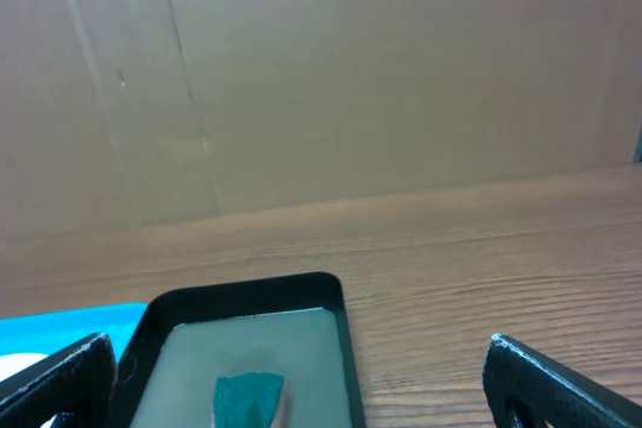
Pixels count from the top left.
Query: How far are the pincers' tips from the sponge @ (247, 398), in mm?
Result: 198 mm
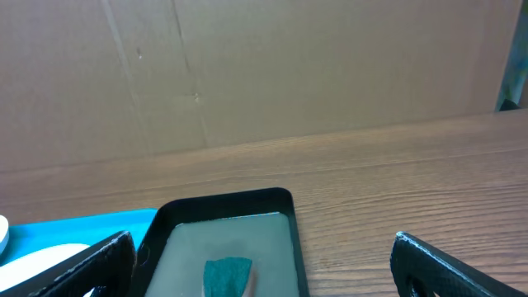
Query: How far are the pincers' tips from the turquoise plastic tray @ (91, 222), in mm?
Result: 427 mm
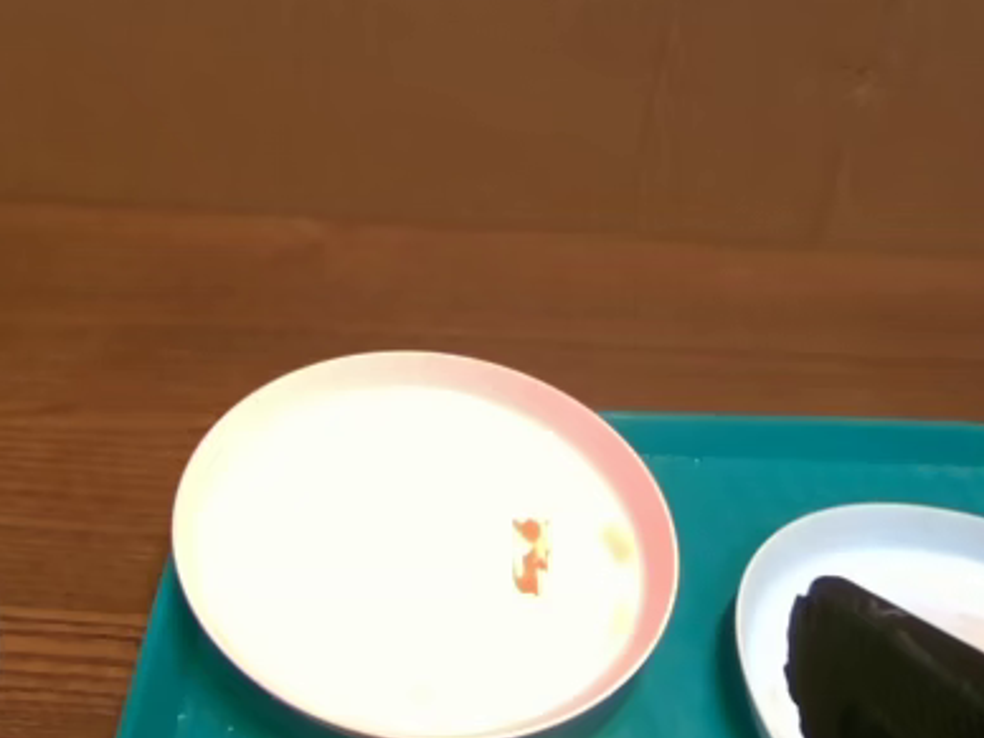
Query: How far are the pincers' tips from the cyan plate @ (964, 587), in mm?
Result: 328 mm
